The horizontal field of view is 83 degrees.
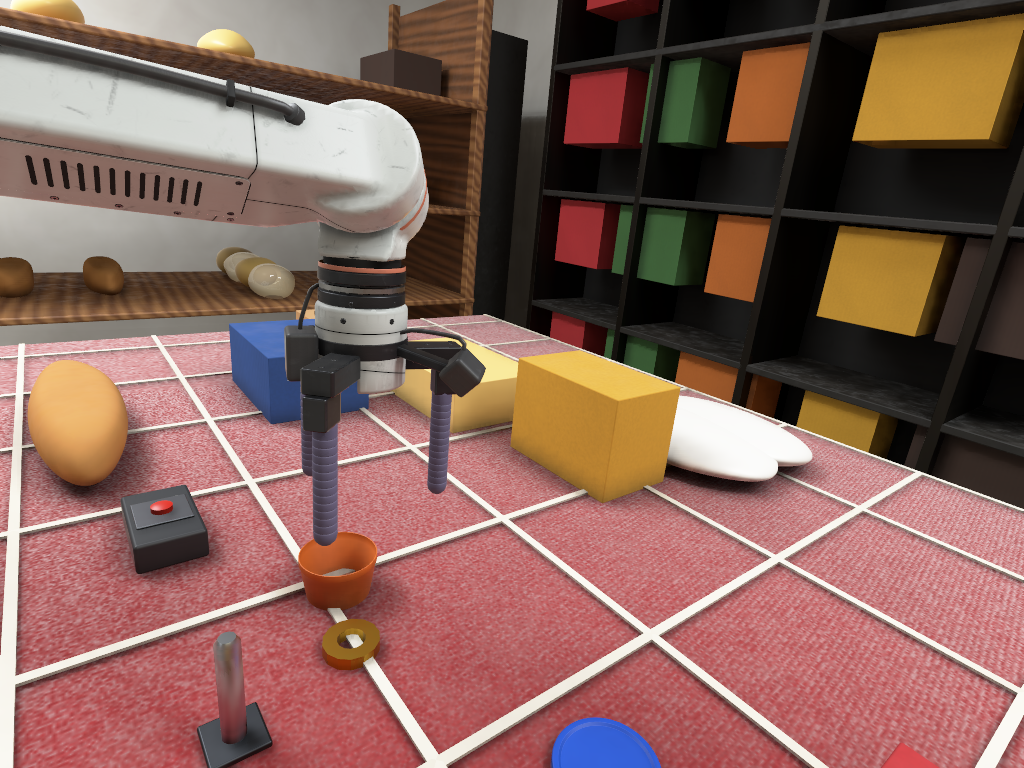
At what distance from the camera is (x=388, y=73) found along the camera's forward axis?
255.7 cm

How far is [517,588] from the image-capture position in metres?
0.64

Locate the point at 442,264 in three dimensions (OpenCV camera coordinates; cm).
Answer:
(-35.2, -60.6, 293.6)

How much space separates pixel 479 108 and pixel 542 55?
4.367 ft

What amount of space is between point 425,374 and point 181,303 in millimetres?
1510

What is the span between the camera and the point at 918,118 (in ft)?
4.96

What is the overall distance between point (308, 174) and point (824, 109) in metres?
1.89

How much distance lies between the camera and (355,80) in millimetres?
2145

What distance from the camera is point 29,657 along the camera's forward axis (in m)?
0.50

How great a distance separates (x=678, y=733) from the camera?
0.48 meters

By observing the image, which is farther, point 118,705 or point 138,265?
point 138,265

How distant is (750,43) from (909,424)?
4.302ft

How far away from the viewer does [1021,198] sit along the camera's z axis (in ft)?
4.39

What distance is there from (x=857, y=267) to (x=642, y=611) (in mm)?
1473

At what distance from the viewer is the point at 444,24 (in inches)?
104.90

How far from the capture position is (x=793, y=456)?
0.96m

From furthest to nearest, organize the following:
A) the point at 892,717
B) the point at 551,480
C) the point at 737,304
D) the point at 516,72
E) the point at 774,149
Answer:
1. the point at 516,72
2. the point at 737,304
3. the point at 774,149
4. the point at 551,480
5. the point at 892,717

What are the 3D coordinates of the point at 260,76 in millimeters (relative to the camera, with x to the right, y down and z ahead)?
(-926, -1132, 2133)

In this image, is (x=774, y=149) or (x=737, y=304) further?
(x=737, y=304)

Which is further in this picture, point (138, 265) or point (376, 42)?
point (376, 42)

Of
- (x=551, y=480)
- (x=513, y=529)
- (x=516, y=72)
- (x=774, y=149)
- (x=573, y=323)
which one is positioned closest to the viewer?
(x=513, y=529)

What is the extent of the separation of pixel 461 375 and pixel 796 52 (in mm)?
1869

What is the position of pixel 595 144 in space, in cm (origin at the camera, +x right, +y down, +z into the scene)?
(35.1, -100.7, 243.5)
